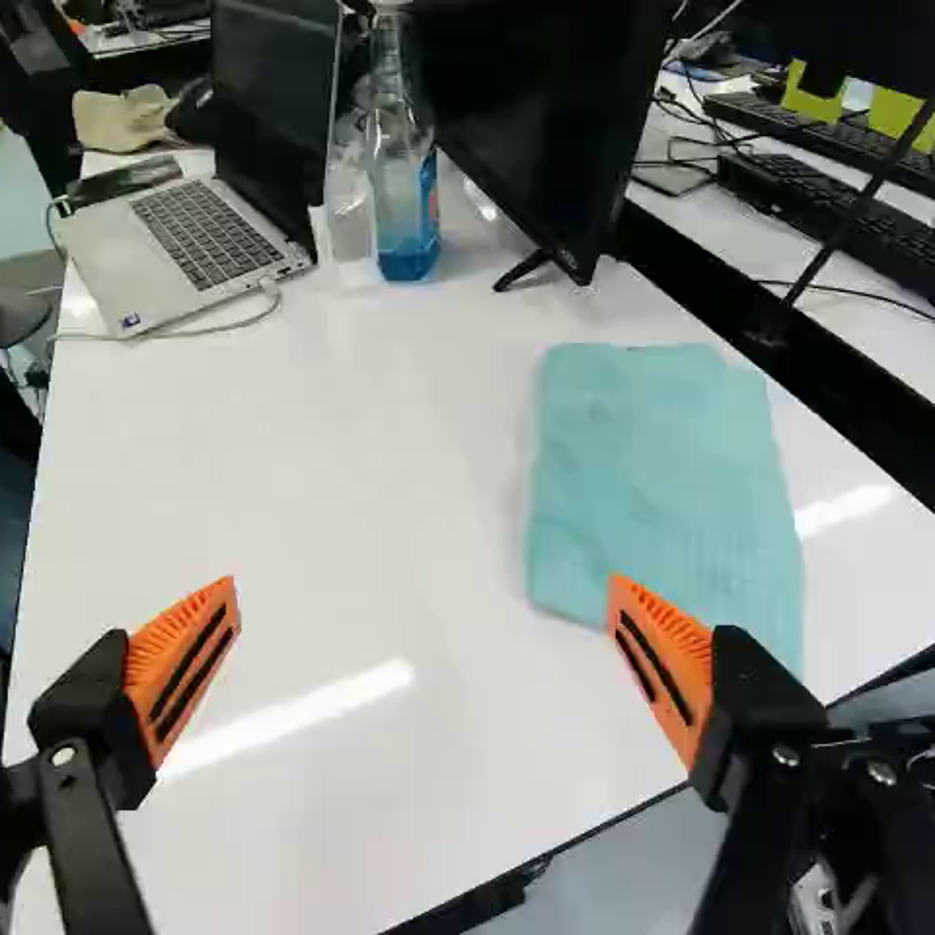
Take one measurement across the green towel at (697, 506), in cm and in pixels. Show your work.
Physical span ≈ 17.0 cm
Opposite edges: (527, 503), (792, 509)
Span in the image = sqrt((792 - 527)^2 + (509 - 503)^2) = 265 px
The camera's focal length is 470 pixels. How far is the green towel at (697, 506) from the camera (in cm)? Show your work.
Distance from the camera = focal length * physical span / span in the image = 470 * 17.0 / 265 = 30.2 cm
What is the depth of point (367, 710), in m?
0.26
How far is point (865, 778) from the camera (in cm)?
9.9
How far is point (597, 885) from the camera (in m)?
0.81
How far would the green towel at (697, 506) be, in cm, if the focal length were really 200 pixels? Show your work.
Distance from the camera = focal length * physical span / span in the image = 200 * 17.0 / 265 = 12.8 cm
